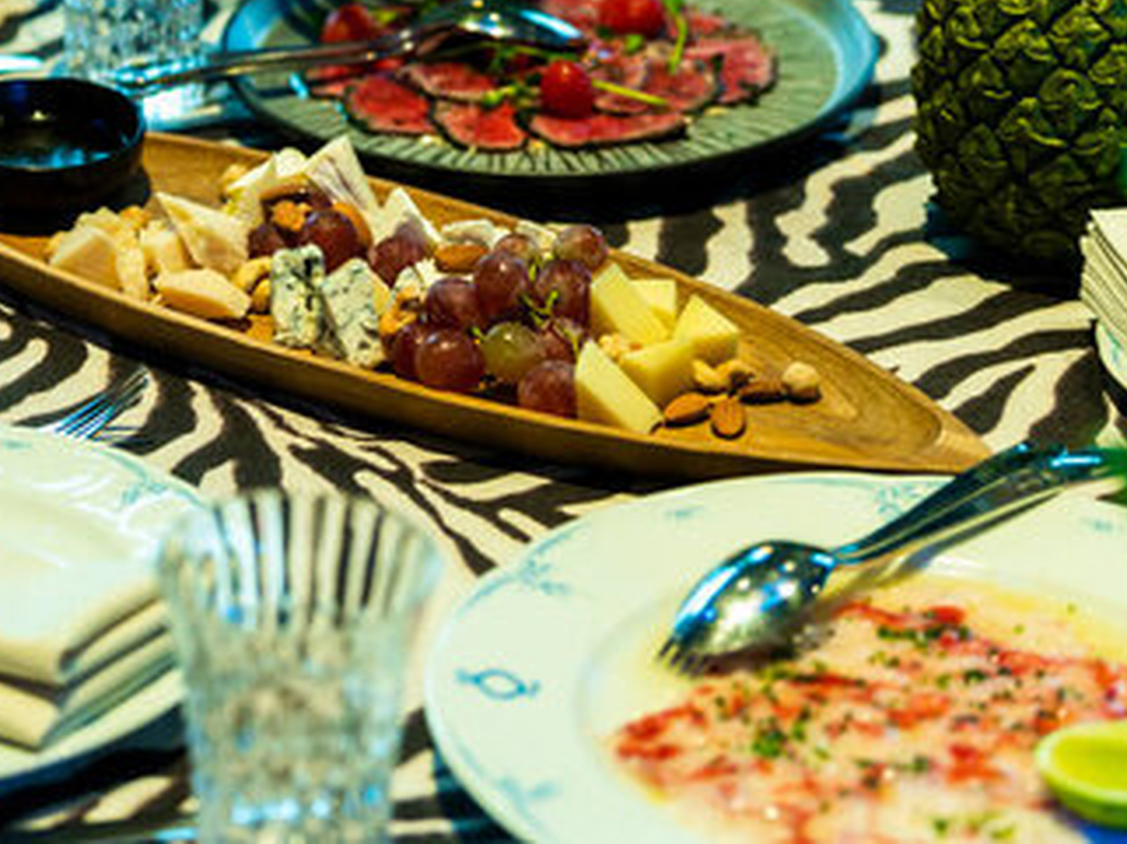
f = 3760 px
What's the end-to-end length of the silver spoon near 376,47?
Answer:
roughly 21cm
Please compute the straight-line distance between the silver spoon near 376,47 and the charcuterie plate near 474,422.
Answer:
roughly 34cm
The charcuterie plate near 474,422 or the silver spoon near 376,47: which one is nearer the camera?
Answer:
the charcuterie plate
